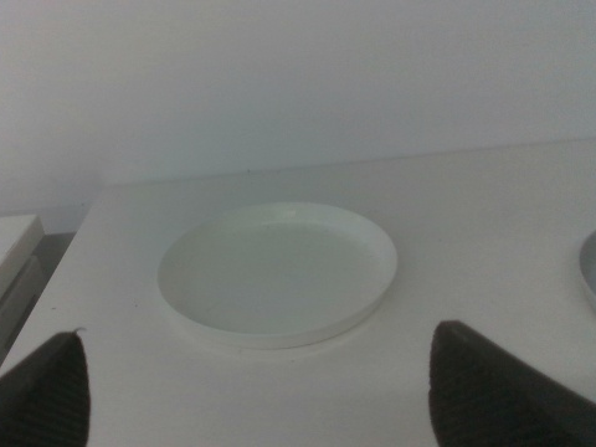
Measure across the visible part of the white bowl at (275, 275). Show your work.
Real size ~ 17.8 cm
Edge pixels: (159, 285), (394, 265)
Size in pixels = sqrt((394 - 159)**2 + (285 - 265)**2) = 236 px
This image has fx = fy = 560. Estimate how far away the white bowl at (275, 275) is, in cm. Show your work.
Depth = focal length * real size / size in pixels = 560 * 17.8 / 236 = 42.2 cm
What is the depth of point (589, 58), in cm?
56.1
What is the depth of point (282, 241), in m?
0.490
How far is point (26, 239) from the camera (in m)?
0.572
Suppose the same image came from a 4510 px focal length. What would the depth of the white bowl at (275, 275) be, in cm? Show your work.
Depth = focal length * real size / size in pixels = 4510 * 17.8 / 236 = 340.2 cm
